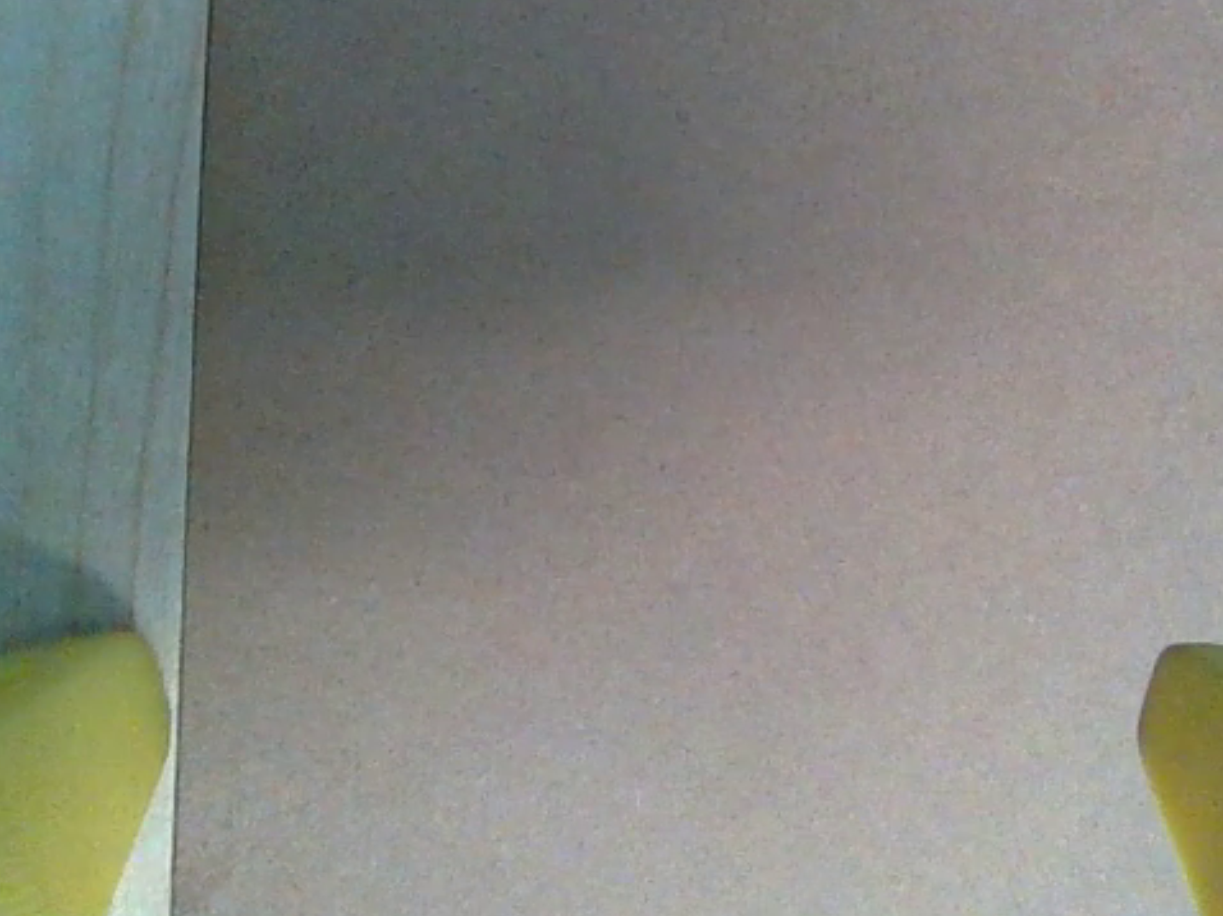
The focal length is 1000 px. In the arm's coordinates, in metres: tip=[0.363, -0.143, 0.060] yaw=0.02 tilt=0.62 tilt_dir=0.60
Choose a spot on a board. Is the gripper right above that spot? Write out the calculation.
Board: pixel (840, 305)
Spot straight below the gripper: (481, 548)
Error right in the image ≈ 0.051 m
Error up in the image ≈ 0.030 m
Image right, in the arm's axes = (cos(yaw), sin(yaw)) = (cos(0.02), sin(0.02)) = (1.000, 0.020)
Image up, in the arm's axes = (-sin(yaw), cos(yaw)) = (-0.020, 1.000)
Move = error right * image right + error up * image up = 0.051 * (1.000, 0.020) + 0.030 * (-0.020, 1.000) = (0.050, 0.031) m
Target = tip + move = (0.363, -0.143) + (0.050, 0.031) = (0.413, -0.112) m
Length of the move = sqrt(0.050^2 + 0.031^2) = 0.059 m
Lined up (within 0.02 m)? 0.059 >= 0.02, so no
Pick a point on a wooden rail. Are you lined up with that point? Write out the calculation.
Wooden rail: pixel (88, 177)
Spot straight below the gripper: (481, 548)
Error right in the image ≈ -0.042 m
Error up in the image ≈ 0.048 m
Image right, in the arm's axes = (cos(yaw), sin(yaw)) = (cos(0.02), sin(0.02)) = (1.000, 0.020)
Image up, in the arm's axes = (-sin(yaw), cos(yaw)) = (-0.020, 1.000)
Move = error right * image right + error up * image up = -0.042 * (1.000, 0.020) + 0.048 * (-0.020, 1.000) = (-0.043, 0.047) m
Target = tip + move = (0.363, -0.143) + (-0.043, 0.047) = (0.320, -0.096) m
Length of the move = sqrt((-0.043)^2 + 0.047^2) = 0.064 m
Lined up (within 0.02 m)? 0.064 >= 0.02, so no
